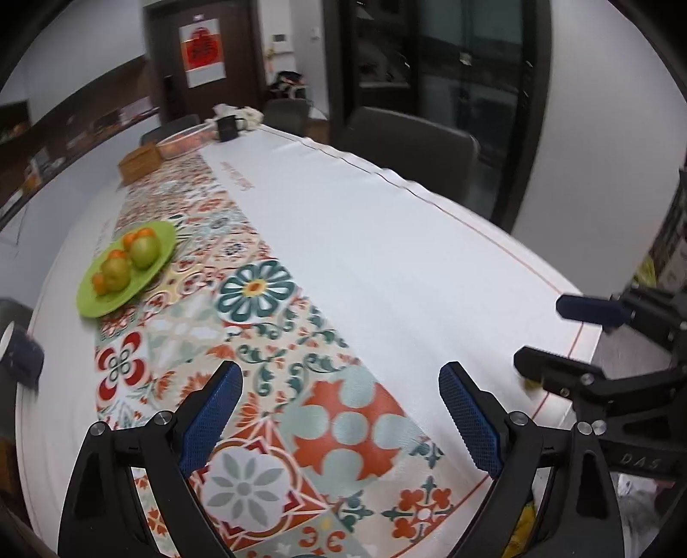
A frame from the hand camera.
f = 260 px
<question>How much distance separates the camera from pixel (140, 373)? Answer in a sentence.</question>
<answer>Seen from the camera, pixel (140, 373) lies at a depth of 0.22 m.</answer>
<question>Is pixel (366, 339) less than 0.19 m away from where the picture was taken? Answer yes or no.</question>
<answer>no</answer>
